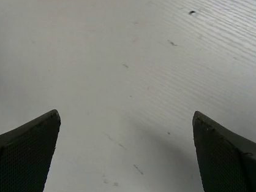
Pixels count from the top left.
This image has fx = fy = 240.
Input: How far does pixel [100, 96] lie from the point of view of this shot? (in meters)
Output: 0.310 meters
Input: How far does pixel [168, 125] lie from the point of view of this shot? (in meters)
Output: 0.271 meters
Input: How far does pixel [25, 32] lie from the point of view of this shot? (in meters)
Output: 0.364 meters
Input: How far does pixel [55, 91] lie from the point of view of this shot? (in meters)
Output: 0.346 meters
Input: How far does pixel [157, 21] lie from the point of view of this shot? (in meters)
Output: 0.266 meters
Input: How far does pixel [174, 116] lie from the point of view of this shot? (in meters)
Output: 0.266 meters
